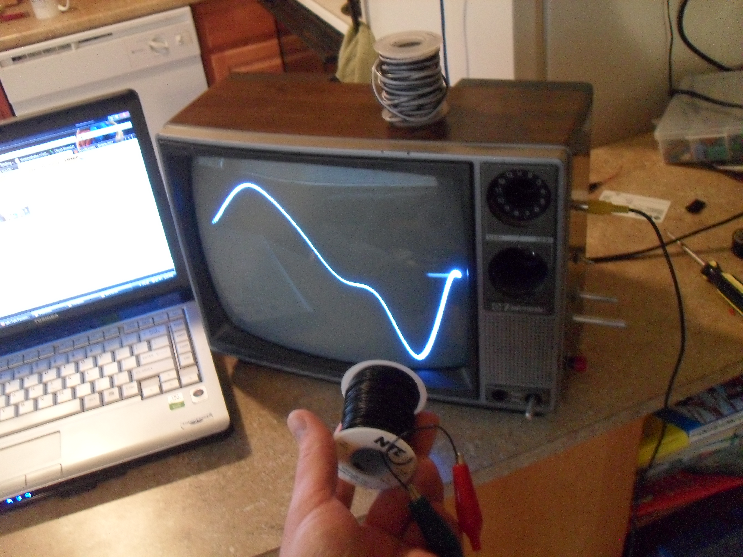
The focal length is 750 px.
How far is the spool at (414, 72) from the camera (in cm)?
66.8
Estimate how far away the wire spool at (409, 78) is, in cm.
66.8
